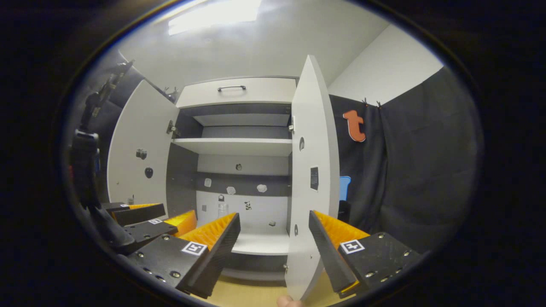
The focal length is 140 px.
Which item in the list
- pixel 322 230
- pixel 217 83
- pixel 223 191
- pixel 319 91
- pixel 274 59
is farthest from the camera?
pixel 274 59

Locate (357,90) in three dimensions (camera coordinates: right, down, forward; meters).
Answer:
(0.882, -0.797, 1.084)

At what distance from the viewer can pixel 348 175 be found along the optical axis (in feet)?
2.570

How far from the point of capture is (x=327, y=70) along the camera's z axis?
4.474 feet

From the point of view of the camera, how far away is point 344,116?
819 mm

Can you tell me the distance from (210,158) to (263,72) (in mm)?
1456

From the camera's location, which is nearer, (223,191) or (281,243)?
(281,243)

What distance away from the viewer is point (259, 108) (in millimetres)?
492

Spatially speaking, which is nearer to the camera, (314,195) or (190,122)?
(314,195)

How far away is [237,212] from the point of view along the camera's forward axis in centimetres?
67.9

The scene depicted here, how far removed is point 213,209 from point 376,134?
1205 mm

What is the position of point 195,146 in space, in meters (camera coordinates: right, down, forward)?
(-0.324, -0.050, 0.498)

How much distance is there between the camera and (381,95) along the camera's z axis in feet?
2.538

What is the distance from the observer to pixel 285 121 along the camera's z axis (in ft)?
2.136

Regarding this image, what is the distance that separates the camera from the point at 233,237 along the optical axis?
0.113m

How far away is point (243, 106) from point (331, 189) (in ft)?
1.485

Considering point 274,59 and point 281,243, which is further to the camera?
point 274,59

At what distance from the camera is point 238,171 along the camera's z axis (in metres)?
0.717

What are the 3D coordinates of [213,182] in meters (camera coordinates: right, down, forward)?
(-0.336, 0.161, 0.695)

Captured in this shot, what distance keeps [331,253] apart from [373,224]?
114.3cm

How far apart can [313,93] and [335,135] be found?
4.21 inches

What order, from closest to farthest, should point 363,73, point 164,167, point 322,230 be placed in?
point 322,230, point 164,167, point 363,73

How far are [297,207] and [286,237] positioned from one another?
39.2 centimetres
